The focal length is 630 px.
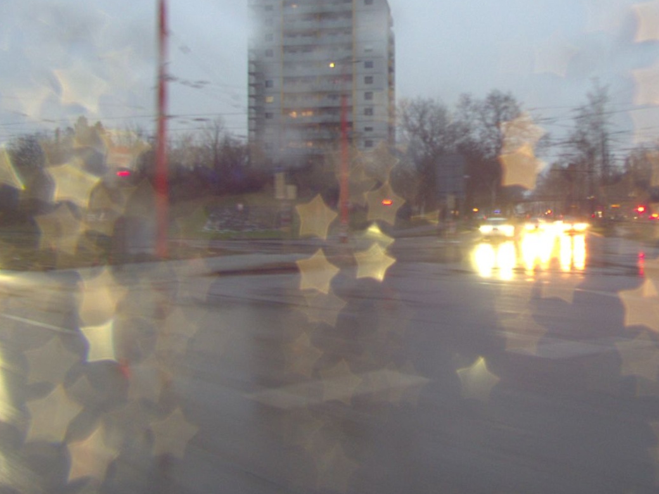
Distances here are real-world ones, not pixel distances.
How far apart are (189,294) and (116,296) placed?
56.4 inches

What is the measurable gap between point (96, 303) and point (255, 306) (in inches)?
134

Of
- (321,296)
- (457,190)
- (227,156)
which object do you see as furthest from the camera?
(227,156)

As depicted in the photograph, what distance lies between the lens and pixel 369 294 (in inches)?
470

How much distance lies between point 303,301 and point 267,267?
966cm

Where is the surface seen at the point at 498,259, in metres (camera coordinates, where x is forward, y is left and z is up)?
(43.81, -11.86, -0.82)

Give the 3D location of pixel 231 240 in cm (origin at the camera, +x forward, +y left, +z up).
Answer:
(5899, 893, 59)

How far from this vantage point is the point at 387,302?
35.8 ft

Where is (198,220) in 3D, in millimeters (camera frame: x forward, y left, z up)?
(69998, 14273, 2935)

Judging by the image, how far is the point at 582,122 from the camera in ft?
180

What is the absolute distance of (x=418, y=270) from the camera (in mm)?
17297

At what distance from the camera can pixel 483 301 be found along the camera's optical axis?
1087cm

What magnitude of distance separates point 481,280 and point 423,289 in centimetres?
180

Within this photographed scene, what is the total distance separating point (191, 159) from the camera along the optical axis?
8039 cm

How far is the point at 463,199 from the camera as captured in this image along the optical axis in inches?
1908

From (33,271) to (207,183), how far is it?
5787 cm

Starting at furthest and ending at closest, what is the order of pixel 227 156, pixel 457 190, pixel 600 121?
pixel 227 156, pixel 600 121, pixel 457 190

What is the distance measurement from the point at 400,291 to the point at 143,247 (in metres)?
17.5

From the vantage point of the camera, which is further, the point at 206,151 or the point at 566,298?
the point at 206,151

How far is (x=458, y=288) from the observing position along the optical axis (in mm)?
12747

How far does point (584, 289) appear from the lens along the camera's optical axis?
1211cm

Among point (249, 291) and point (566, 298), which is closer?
point (566, 298)
